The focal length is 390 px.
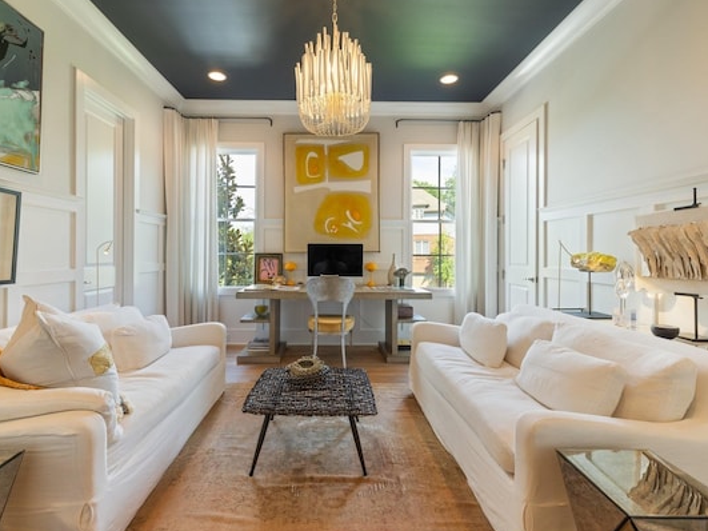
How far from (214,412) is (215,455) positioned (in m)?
0.62

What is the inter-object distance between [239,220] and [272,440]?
3.07 metres

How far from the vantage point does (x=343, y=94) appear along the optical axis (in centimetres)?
259

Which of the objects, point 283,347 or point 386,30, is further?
point 283,347

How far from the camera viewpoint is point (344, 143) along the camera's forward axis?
463 centimetres

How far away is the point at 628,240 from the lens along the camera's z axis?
101 inches

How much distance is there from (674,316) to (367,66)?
243 cm

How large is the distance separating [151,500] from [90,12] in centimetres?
322

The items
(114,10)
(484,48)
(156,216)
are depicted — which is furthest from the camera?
(156,216)

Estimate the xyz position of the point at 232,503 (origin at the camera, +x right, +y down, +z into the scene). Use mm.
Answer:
(-562, 1093, 1773)

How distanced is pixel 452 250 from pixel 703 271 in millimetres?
2977

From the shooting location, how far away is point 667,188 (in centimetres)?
224

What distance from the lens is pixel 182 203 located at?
4.38 meters

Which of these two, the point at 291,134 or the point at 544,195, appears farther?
the point at 291,134

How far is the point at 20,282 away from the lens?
221 cm

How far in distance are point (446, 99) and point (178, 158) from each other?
3.17 m

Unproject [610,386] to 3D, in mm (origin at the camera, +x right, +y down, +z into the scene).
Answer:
(1013, 478, 1586)

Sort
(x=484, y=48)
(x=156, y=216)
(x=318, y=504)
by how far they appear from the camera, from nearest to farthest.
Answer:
1. (x=318, y=504)
2. (x=484, y=48)
3. (x=156, y=216)

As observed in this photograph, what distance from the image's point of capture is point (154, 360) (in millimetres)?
2485

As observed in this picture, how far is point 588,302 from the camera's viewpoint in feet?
9.11

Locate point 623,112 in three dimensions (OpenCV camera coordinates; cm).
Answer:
(176, -100, 258)

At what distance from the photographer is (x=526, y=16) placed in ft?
9.54
